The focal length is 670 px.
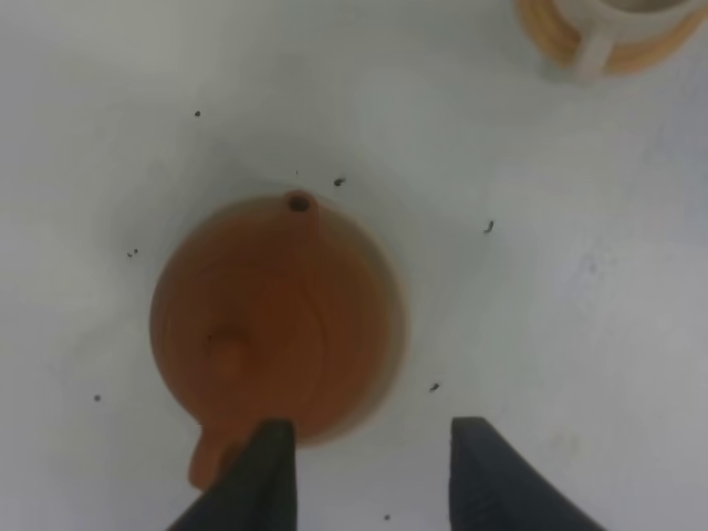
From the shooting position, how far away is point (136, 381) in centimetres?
27.7

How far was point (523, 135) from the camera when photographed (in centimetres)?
24.0

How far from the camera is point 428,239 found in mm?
253

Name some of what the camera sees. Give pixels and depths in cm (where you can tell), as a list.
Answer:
- brown teapot (276,321)
- orange coaster (553,33): 22.6 cm

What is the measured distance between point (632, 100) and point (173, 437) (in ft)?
0.717

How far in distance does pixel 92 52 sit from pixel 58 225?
0.224 ft

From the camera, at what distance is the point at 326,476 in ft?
0.916

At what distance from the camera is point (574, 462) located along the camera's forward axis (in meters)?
0.263

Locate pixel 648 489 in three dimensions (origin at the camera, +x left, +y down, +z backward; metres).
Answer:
(-0.113, 0.086, -0.260)

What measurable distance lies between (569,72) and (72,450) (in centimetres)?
24.6

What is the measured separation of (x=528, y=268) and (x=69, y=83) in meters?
0.186

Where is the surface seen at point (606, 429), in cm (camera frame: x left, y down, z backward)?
(-9.7, 6.3, -25.8)

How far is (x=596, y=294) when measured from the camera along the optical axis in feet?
0.815

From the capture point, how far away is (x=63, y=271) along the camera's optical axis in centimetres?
27.2

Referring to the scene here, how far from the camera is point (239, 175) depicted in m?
0.255
